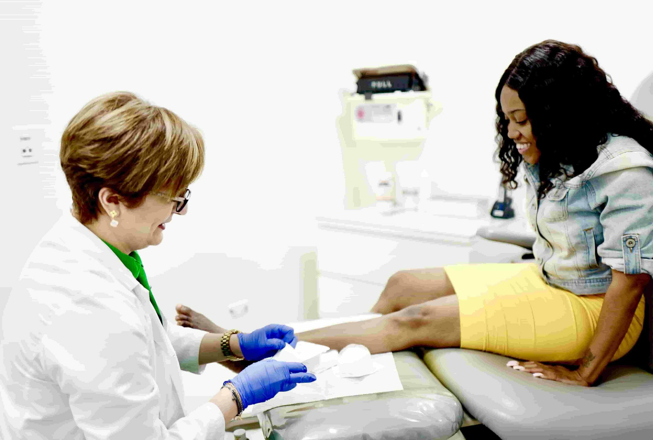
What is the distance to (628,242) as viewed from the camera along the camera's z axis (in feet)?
3.74

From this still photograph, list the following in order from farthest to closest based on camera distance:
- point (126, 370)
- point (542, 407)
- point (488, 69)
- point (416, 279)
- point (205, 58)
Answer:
1. point (488, 69)
2. point (205, 58)
3. point (416, 279)
4. point (542, 407)
5. point (126, 370)

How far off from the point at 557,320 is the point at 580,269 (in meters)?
0.15

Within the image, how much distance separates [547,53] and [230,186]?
4.79 ft

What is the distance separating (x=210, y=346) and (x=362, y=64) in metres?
2.00

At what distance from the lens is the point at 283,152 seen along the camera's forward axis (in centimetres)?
249

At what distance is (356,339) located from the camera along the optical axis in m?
1.34

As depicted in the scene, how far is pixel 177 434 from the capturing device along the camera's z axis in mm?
850

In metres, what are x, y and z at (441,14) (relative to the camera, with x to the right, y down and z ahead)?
(0.59, -1.05, 2.52)

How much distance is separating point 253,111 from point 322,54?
2.07ft

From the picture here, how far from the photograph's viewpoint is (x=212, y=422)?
35.2 inches

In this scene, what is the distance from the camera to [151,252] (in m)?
1.96

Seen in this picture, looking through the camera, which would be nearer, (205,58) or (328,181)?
(205,58)

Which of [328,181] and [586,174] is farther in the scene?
[328,181]

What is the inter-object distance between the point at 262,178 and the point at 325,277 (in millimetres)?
597

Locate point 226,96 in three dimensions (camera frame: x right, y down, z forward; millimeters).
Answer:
(-441, -543, 2174)

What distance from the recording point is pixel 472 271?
153cm

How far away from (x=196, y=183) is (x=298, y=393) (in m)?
1.25

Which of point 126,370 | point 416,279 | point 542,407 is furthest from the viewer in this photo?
point 416,279

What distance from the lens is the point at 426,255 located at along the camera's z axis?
7.27ft

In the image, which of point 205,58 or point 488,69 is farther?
point 488,69

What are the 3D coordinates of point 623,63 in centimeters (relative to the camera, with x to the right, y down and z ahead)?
(130, -68, 215)

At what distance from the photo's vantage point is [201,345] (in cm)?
123
